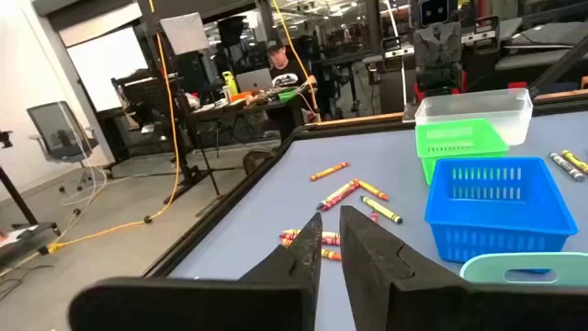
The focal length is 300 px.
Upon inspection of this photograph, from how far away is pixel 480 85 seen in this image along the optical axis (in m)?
0.916

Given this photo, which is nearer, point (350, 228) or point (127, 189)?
point (350, 228)

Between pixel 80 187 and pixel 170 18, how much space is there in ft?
7.816

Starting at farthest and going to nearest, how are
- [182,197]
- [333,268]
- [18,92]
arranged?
[18,92]
[182,197]
[333,268]

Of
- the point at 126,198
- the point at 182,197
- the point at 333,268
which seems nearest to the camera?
the point at 333,268

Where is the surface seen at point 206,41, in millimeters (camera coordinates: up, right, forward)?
(1418, -1012, 3315)

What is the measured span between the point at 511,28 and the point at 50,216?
4.047 metres

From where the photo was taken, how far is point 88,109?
400.4cm

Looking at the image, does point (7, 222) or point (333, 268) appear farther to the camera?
point (7, 222)

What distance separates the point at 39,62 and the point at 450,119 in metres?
4.679

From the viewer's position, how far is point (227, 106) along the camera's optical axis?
2201 millimetres

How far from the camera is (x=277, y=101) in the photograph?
2.113 meters

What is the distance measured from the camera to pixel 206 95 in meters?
2.960

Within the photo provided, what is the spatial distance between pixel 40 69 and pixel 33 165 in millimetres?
1162

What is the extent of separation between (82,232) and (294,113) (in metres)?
2.139

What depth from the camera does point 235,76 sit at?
264.1 cm

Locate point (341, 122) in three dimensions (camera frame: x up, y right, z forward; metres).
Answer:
(0.128, 0.125, 0.833)

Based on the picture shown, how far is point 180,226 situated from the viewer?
7.514 ft

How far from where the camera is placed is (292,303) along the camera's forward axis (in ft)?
0.115

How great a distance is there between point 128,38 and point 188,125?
6.013 ft

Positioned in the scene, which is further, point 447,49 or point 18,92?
point 18,92

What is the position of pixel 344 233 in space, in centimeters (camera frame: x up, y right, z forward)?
(-2.0, 1.5, 9.1)

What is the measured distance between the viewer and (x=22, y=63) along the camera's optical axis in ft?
11.256
